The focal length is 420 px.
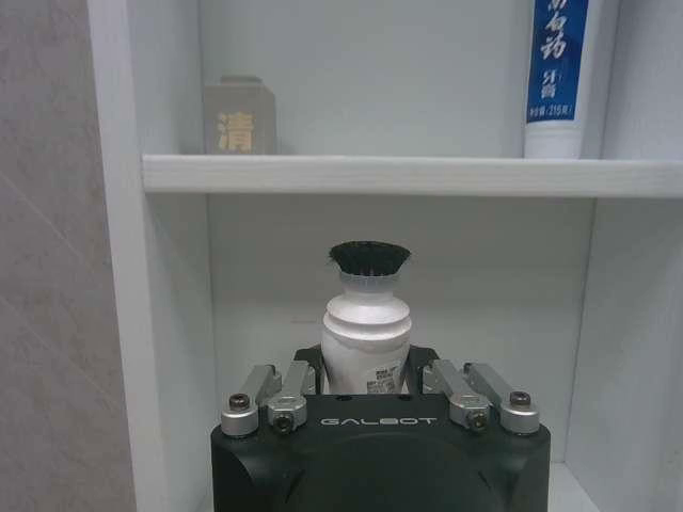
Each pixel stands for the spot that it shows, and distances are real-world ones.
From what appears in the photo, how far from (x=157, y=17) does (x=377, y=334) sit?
18.7cm

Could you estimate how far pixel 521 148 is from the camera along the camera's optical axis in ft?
0.902

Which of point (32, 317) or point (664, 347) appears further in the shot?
point (32, 317)

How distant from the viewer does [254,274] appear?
294mm

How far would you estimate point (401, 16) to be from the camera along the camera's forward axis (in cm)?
25.9

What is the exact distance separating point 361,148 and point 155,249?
0.142 metres

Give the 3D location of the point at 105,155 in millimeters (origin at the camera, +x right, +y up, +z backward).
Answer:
(-108, 48, -189)

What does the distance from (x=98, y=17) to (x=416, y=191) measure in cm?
15.7

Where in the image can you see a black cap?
(369,258)

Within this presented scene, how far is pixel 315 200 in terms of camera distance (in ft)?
0.923

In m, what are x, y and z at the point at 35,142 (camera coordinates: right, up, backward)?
(-0.213, 0.082, -0.287)

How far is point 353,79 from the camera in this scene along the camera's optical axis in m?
0.266

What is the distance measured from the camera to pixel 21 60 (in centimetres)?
27.6

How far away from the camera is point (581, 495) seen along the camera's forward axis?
28.4 cm

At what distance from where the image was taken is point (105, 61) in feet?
0.593

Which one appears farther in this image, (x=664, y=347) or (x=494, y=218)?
(x=494, y=218)

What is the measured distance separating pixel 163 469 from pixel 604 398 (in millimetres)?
269

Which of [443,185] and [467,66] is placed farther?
[467,66]
